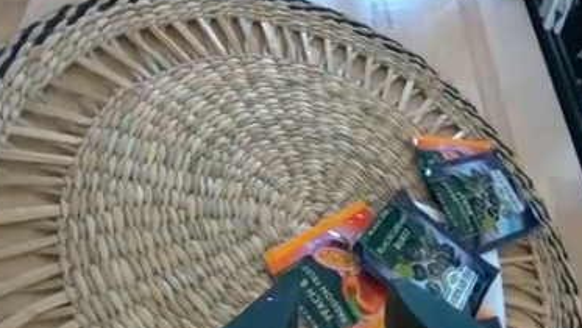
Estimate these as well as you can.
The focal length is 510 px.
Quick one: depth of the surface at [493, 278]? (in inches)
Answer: around 11.4 inches
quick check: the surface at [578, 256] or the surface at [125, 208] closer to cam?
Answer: the surface at [125, 208]
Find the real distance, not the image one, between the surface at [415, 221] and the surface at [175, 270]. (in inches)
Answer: around 5.6 inches
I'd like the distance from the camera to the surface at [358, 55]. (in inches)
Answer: around 14.8 inches
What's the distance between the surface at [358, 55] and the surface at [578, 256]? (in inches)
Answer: around 8.4 inches
